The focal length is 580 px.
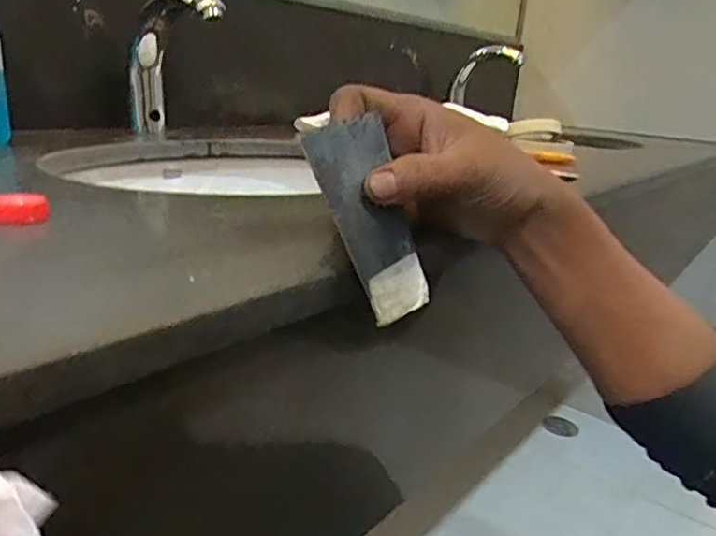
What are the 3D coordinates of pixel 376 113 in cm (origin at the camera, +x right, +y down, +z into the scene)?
(1.0, -7.9, 30.2)

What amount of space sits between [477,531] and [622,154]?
916 millimetres

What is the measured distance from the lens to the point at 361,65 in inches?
41.35

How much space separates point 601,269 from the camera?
0.363 meters

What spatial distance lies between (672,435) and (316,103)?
861 millimetres

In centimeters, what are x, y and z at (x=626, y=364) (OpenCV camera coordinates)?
(17.4, 6.3, 38.2)

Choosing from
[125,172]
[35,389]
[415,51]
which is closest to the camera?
[35,389]

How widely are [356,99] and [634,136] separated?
4.949ft

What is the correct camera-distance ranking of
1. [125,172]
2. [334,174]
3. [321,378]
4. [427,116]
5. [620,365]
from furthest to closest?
1. [125,172]
2. [321,378]
3. [620,365]
4. [427,116]
5. [334,174]

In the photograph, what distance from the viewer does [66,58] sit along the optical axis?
688 mm

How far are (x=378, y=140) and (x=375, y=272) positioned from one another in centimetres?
7.1

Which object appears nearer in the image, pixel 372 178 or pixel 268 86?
pixel 372 178

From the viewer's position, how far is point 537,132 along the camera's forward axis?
86.8 centimetres

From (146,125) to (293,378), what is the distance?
37.9 cm

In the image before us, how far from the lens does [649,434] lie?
0.408 m

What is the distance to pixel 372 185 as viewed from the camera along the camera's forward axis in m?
0.284

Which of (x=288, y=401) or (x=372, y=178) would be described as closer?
(x=372, y=178)

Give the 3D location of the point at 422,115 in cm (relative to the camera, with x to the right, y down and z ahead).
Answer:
(3.4, -8.1, 31.1)

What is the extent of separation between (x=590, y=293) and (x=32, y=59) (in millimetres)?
661

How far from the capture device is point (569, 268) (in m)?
0.366

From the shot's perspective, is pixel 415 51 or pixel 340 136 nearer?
pixel 340 136

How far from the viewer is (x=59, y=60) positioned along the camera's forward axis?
68.6 cm

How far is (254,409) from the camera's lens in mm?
695
